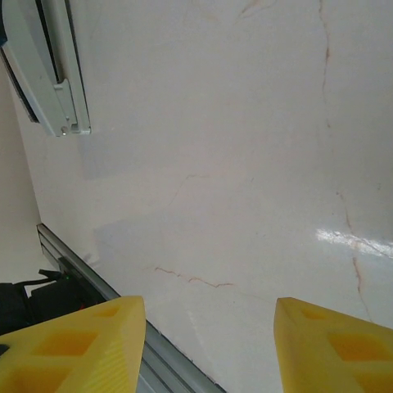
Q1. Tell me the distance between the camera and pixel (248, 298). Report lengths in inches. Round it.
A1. Along the camera's viewing axis, pixel (248, 298) is 7 inches out.

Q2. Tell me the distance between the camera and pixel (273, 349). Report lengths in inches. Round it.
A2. Along the camera's viewing axis, pixel (273, 349) is 6 inches out.

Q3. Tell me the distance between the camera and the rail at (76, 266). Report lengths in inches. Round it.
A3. Along the camera's viewing axis, the rail at (76, 266) is 19 inches out.

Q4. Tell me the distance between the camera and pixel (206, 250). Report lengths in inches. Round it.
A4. Along the camera's viewing axis, pixel (206, 250) is 8 inches out.

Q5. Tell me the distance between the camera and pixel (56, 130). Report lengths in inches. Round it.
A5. Along the camera's viewing axis, pixel (56, 130) is 12 inches out.

